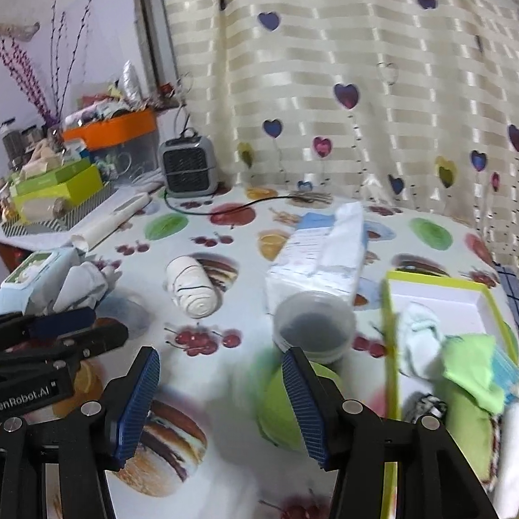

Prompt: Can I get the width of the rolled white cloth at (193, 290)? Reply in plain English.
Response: That'd be about 4.7 cm.

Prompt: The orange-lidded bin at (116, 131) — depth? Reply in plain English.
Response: Depth: 65.3 cm.

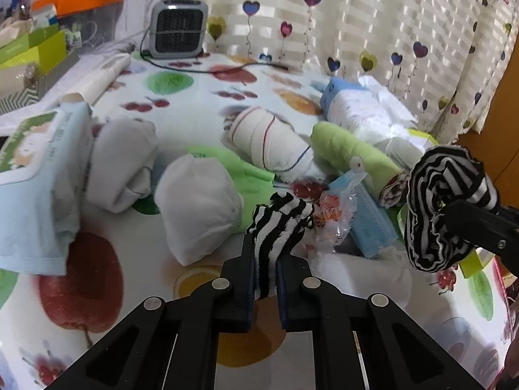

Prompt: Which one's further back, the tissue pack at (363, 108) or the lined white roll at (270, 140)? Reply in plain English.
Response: The tissue pack, I'd say.

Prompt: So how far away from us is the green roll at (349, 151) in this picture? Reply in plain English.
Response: Looks like 19.3 cm.

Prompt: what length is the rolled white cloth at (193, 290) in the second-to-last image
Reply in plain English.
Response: That's around 7.8 cm.

